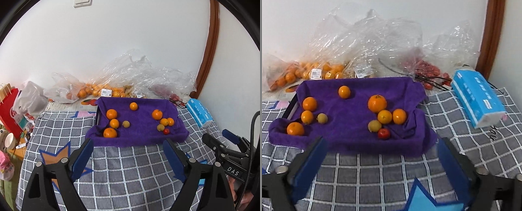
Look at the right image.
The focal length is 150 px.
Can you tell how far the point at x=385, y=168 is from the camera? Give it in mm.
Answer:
269 mm
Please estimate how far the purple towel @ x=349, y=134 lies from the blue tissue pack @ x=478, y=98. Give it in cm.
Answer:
29.7 cm
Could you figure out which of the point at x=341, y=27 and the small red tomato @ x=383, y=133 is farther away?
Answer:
The point at x=341, y=27
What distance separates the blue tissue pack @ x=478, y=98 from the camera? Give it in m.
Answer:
0.312 m
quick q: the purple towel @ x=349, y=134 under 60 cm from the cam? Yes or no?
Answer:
Yes
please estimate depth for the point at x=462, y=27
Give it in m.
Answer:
0.412 m
